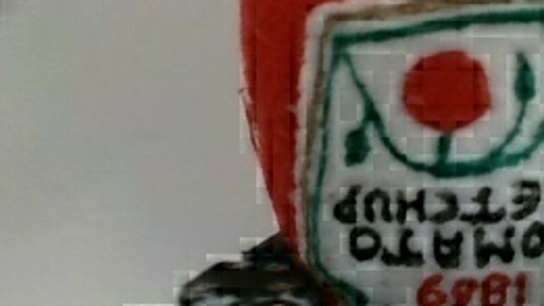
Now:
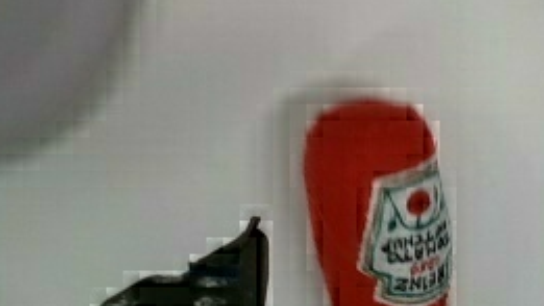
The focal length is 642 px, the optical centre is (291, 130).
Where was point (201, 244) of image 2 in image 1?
out of view
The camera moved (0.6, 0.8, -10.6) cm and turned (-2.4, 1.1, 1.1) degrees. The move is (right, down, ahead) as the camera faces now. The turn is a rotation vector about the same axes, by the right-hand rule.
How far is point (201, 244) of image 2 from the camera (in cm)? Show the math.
Match in image 1: out of view, so can't triangulate
Depth ≈ 32.3 cm
